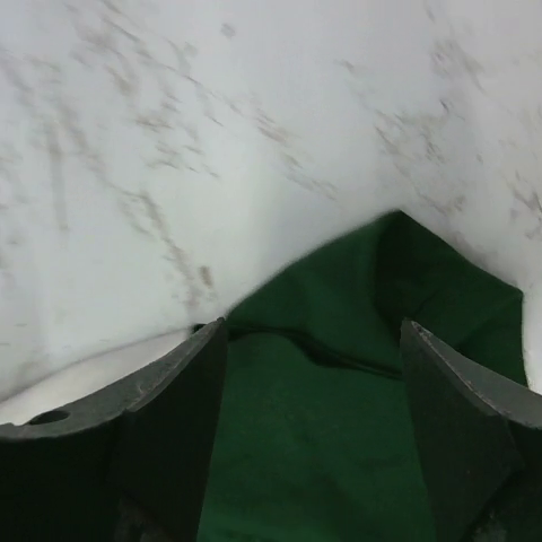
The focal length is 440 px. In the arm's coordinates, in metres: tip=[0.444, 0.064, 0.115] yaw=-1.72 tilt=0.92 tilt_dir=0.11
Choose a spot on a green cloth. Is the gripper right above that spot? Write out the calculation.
Green cloth: pixel (314, 463)
Spot straight below the gripper: (364, 314)
Offset right in the image ~ -0.030 m
Offset up in the image ~ -0.082 m
Image right, in the arm's axes = (cos(yaw), sin(yaw)) = (cos(-1.72), sin(-1.72)) = (-0.149, -0.989)
Image up, in the arm's axes = (-sin(yaw), cos(yaw)) = (0.989, -0.149)
Move = offset right * image right + offset up * image up = -0.030 * (-0.149, -0.989) + (-0.082) * (0.989, -0.149) = (-0.077, 0.042) m
Target = tip + move = (0.444, 0.064) + (-0.077, 0.042) = (0.367, 0.106) m
Distance to move = sqrt((-0.077)**2 + 0.042**2) = 0.088 m
Lined up (within 0.02 m)? 0.088 >= 0.02, so no
